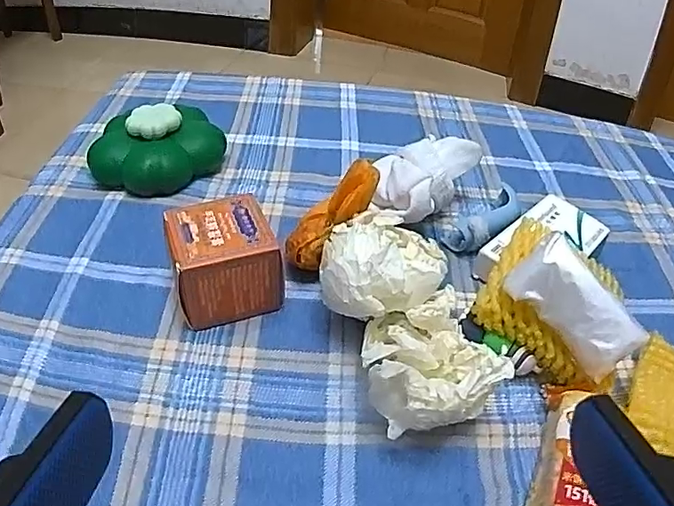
Is the orange box at 220,243's pixel x-coordinate greater than half the image width? -> no
To move the green flower-shaped container at 156,167 to the centre of the picture, should it be slid right or left? -> right
If you kept only the pixel columns with index above width / 2, would the orange box at 220,243 still be visible? -> no
